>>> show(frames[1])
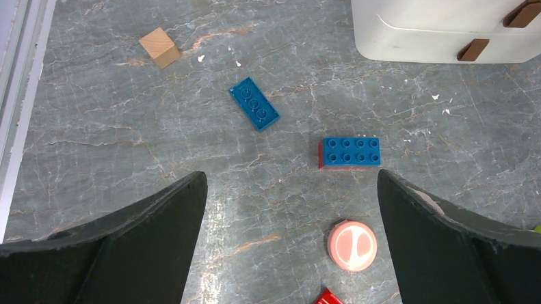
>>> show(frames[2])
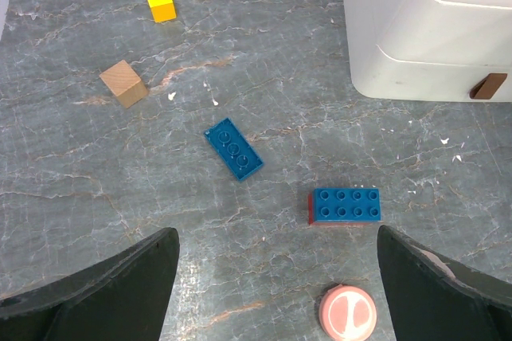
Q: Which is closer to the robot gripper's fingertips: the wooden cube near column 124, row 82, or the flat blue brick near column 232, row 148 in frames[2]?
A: the flat blue brick
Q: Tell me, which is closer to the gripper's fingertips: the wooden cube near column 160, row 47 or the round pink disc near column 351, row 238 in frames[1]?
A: the round pink disc
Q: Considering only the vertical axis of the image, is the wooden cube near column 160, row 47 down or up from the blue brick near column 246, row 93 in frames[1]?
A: up
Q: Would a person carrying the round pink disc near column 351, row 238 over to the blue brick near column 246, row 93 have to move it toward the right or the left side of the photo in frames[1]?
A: left
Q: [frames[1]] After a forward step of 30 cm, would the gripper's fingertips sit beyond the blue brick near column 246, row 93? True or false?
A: true
